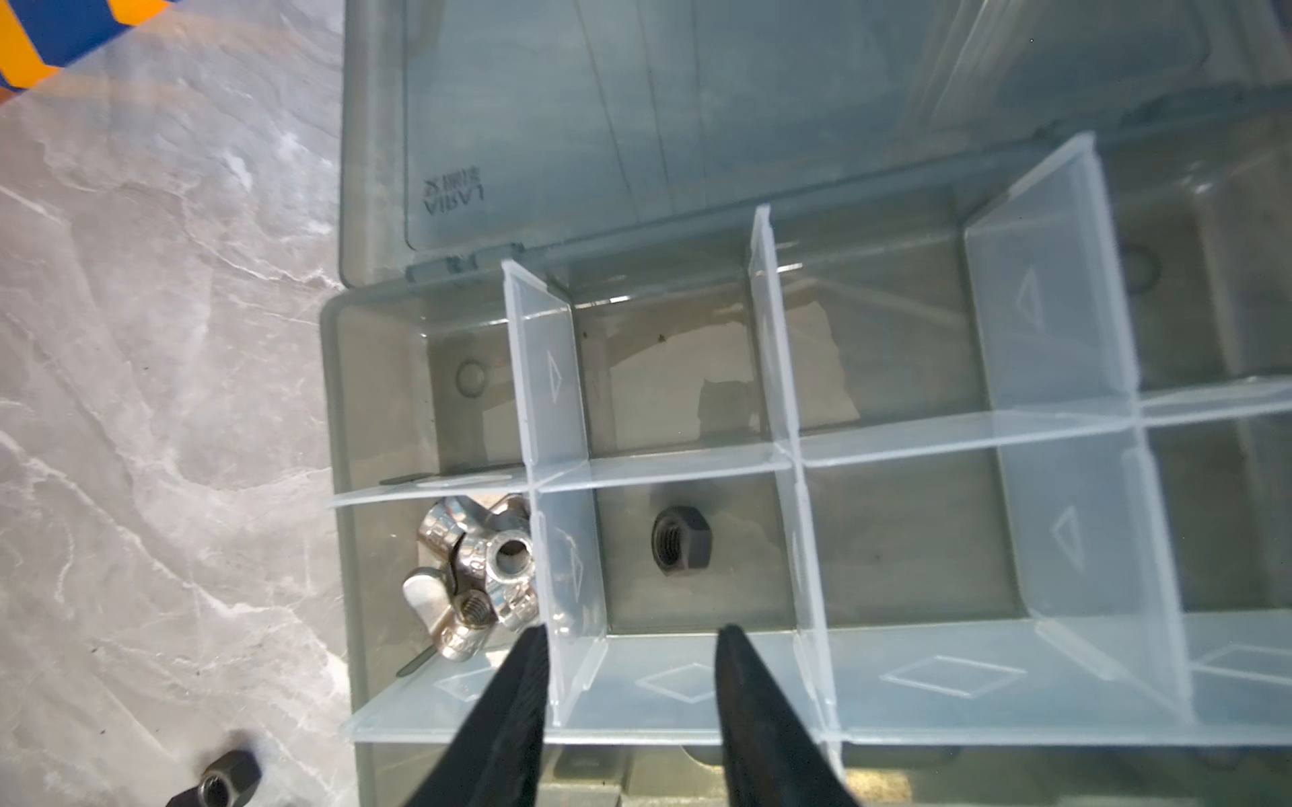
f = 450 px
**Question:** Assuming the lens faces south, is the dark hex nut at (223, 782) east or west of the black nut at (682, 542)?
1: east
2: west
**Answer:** 1

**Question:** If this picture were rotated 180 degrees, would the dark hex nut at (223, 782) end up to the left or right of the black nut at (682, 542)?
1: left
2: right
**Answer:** 2

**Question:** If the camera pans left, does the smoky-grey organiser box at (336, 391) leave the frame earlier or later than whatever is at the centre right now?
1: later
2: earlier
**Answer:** 1

